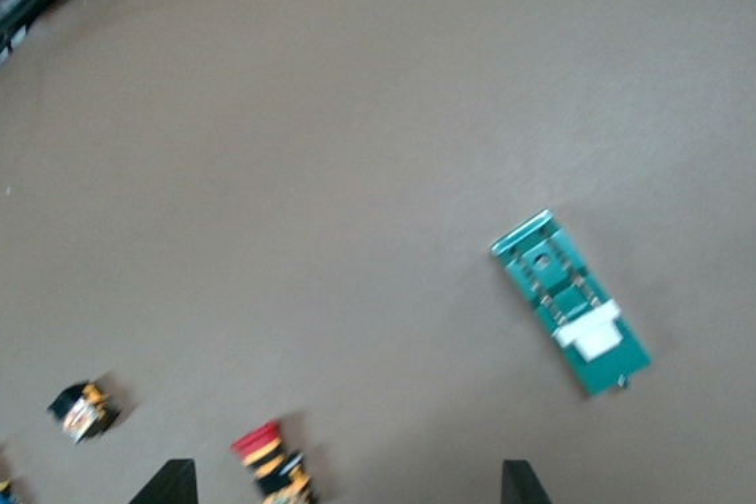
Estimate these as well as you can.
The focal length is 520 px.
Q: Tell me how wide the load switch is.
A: About 4.4 centimetres
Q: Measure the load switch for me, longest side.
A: About 12.2 centimetres
